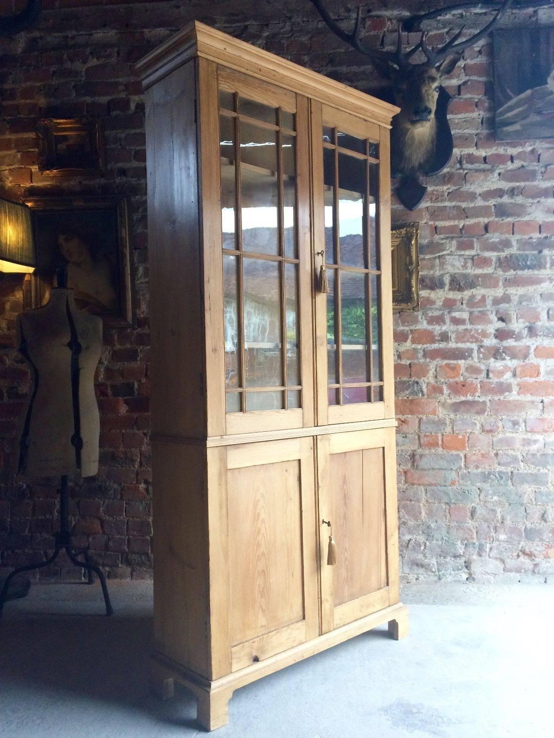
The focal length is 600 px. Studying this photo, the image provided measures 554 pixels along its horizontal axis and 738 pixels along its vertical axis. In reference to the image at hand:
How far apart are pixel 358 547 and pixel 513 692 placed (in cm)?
74

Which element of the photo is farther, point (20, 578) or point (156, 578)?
point (20, 578)

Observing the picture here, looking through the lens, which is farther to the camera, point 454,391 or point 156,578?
point 454,391

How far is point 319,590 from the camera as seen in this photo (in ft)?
7.59

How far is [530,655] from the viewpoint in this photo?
240 cm

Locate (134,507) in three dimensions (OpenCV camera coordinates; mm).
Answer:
(-759, 737, 3219)

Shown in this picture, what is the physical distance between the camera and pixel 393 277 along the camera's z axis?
322cm

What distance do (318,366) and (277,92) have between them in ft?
3.37

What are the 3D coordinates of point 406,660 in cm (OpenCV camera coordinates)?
(51, 115, 238)

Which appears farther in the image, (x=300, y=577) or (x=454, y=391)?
(x=454, y=391)

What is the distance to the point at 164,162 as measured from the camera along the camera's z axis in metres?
2.18

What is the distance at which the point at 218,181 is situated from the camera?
2.03m

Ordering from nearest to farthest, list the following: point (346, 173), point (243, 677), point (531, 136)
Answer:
point (243, 677), point (346, 173), point (531, 136)

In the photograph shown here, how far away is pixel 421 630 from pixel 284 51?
2957mm

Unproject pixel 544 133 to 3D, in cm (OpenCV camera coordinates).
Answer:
(140, -123, 317)

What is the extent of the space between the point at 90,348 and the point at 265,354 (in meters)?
1.02

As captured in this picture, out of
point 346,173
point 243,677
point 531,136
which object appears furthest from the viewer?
point 531,136

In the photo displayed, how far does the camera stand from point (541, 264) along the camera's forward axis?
318 cm

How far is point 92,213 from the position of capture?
3.18 m

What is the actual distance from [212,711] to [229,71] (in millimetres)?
2123

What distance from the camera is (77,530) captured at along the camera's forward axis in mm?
3234

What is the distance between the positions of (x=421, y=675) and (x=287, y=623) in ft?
1.80

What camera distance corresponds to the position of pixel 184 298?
208 centimetres
